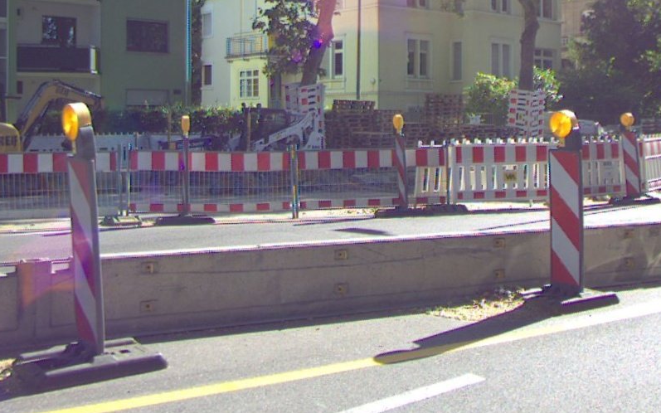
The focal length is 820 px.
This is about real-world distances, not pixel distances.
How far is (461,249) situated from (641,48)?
3978 centimetres

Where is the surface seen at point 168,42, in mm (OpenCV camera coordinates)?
(-6733, -6534, 33096)

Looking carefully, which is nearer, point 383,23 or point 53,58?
point 53,58

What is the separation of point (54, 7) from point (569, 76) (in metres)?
28.1

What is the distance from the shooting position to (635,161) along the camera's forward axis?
15371 millimetres

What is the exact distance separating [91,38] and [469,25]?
850 inches

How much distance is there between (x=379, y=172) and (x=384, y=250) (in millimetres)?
19990

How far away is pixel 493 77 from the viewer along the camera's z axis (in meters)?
41.6

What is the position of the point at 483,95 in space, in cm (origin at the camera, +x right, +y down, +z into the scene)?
(735, -522, 4038)

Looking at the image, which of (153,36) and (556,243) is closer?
(556,243)

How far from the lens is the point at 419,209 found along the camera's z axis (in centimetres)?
1257

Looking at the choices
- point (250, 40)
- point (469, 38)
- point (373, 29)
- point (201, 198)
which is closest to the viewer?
point (201, 198)

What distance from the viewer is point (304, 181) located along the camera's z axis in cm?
1904

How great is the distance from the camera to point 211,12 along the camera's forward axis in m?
55.7

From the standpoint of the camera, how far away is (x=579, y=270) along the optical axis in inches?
297

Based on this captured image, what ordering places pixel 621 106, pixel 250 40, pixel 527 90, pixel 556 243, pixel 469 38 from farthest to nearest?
1. pixel 250 40
2. pixel 621 106
3. pixel 469 38
4. pixel 527 90
5. pixel 556 243

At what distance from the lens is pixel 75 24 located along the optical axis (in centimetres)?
3132

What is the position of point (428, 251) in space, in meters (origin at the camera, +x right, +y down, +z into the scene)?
(0.75, 0.33, 6.64)

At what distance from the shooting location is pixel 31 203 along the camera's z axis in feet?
46.0

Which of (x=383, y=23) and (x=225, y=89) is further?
(x=225, y=89)

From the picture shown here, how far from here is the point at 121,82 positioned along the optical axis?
31744 millimetres

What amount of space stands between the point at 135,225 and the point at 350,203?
3.90m

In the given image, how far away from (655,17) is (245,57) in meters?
23.8
